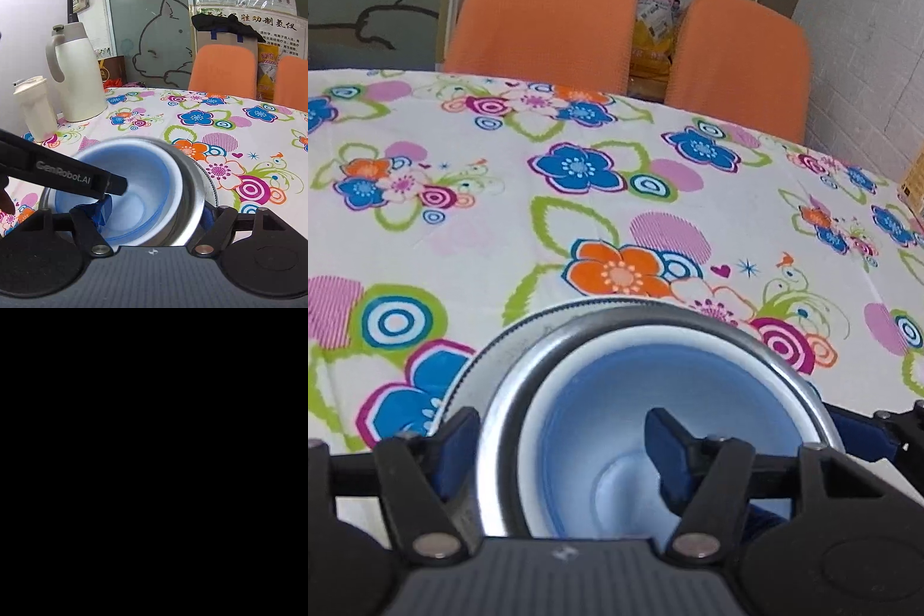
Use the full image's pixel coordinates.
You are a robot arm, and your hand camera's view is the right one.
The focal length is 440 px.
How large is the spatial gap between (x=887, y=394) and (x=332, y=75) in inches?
24.56

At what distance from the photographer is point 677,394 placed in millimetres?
160

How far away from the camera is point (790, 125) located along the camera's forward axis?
94.9 cm

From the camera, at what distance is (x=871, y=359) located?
30.2cm

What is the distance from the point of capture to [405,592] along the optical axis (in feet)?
0.15

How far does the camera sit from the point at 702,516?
69 millimetres

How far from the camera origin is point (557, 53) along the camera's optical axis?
0.77 meters

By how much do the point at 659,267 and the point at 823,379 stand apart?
0.14 metres

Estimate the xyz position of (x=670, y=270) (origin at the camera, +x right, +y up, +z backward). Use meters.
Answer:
(0.037, 0.025, -0.298)

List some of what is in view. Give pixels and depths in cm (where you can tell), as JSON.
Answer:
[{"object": "bowls", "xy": [605, 418], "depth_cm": 14.5}, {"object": "plate", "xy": [496, 354]}, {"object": "desk", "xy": [496, 223], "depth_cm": 28.0}]

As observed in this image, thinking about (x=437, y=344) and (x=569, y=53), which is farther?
(x=569, y=53)

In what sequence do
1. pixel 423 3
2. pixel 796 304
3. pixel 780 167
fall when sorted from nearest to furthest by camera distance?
pixel 796 304
pixel 780 167
pixel 423 3

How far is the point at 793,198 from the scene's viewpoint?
0.43 m

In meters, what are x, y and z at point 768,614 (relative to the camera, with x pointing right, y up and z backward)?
(0.021, -0.040, -0.046)

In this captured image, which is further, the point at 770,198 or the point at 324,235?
the point at 770,198

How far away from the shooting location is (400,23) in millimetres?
1072

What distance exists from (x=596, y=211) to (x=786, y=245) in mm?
172

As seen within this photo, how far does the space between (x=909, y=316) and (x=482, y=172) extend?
0.41m
